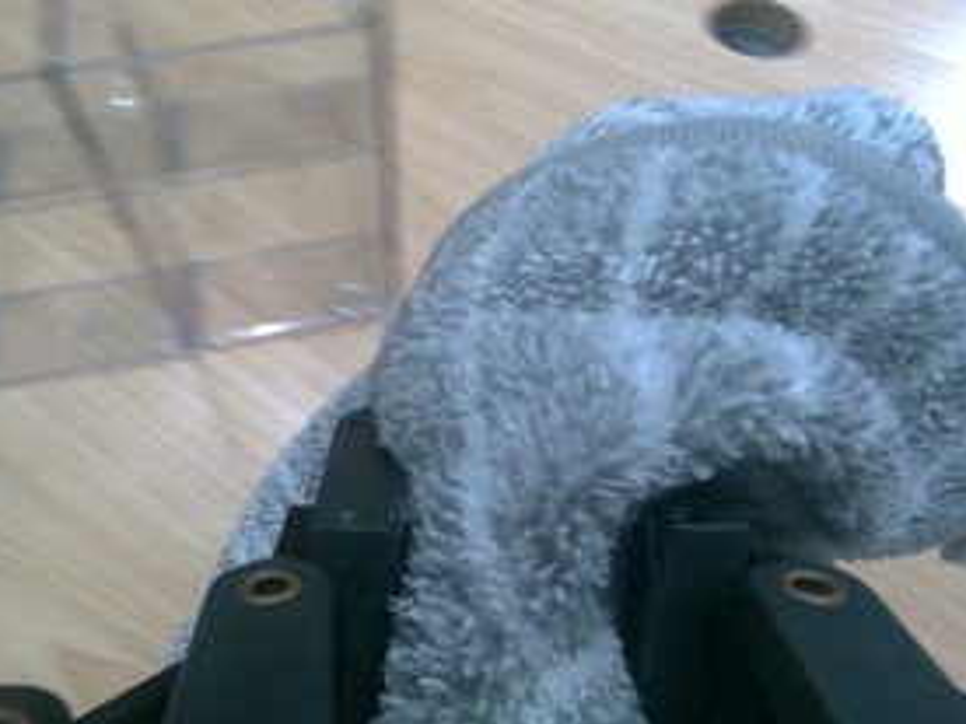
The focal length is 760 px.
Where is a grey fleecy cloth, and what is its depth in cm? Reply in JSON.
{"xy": [712, 302], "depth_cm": 8.2}
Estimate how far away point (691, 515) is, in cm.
7.5
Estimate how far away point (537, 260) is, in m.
0.086
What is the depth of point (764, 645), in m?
0.065
